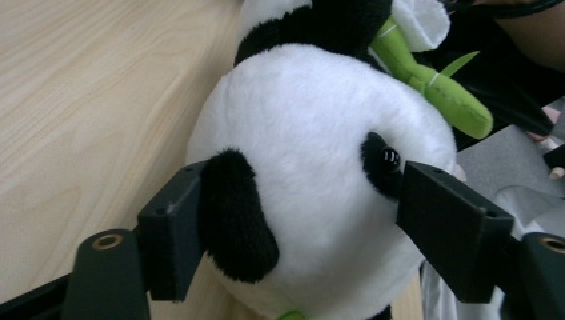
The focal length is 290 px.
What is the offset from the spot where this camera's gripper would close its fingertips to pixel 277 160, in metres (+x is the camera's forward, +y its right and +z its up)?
(0.009, -0.012, 0.007)

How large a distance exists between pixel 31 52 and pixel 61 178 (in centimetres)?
9.3

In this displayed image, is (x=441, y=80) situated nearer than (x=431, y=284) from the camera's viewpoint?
Yes

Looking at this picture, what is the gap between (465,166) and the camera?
1642mm

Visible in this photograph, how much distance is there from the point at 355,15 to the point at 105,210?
16.3cm

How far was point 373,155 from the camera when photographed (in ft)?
0.362

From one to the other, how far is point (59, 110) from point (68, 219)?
0.070 metres

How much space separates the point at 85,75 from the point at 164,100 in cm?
5.1

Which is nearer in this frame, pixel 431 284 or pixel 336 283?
pixel 336 283

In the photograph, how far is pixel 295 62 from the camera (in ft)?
0.434

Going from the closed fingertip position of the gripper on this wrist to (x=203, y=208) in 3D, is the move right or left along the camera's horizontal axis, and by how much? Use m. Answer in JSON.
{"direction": "left", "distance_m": 0.035}

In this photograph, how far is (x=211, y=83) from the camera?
0.767 ft

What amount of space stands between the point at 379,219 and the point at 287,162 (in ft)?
0.140

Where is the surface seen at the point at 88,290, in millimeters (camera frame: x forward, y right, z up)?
(50, -34, -23)

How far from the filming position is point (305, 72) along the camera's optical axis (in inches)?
5.14

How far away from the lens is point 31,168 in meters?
0.150

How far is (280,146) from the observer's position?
0.405 feet

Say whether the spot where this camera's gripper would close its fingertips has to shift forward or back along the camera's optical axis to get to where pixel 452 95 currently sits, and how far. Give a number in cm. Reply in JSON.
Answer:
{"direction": "forward", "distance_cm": 3.6}

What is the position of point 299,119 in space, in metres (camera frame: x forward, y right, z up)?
(0.125, 0.007, 0.018)

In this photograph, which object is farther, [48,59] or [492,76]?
[492,76]

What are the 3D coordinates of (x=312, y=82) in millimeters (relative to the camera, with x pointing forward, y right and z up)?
(129, 13, 35)

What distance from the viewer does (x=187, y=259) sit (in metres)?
0.078

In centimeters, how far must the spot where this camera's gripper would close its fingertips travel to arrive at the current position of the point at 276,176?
1.5

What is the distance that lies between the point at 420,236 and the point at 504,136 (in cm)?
252.3

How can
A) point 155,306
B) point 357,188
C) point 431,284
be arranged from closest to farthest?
point 357,188 < point 155,306 < point 431,284

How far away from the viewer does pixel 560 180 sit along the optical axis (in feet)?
6.875

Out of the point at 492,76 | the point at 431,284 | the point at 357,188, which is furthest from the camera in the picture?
the point at 492,76
